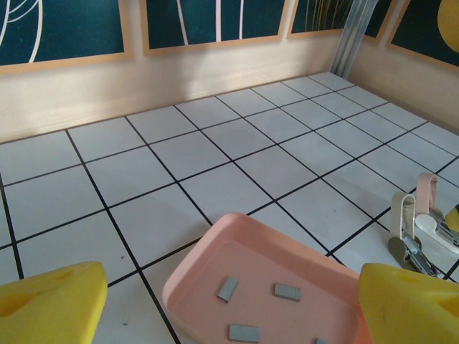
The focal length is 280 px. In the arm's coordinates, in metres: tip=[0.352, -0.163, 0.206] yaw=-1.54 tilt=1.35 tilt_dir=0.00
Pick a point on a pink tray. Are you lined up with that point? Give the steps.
Pink tray: pixel (242, 249)
Where the gripper would land if it went straight down: below the picture
Offset right in the picture: about 0.037 m
Offset up in the picture: about 0.150 m
Picture right, in the arm's axes = (cos(yaw), sin(yaw)) = (cos(-1.54), sin(-1.54)) = (0.031, -1.000)
Picture up, in the arm's axes = (-sin(yaw), cos(yaw)) = (1.000, 0.031)
Move = offset right * picture right + offset up * picture up = 0.037 * (0.031, -1.000) + 0.150 * (1.000, 0.031) = (0.151, -0.032) m
Target = tip + move = (0.352, -0.163) + (0.151, -0.032) = (0.503, -0.195) m
Distance to move = sqrt(0.151^2 + (-0.032)^2) = 0.154 m
Lined up (within 0.02 m)? 0.154 >= 0.02, so no
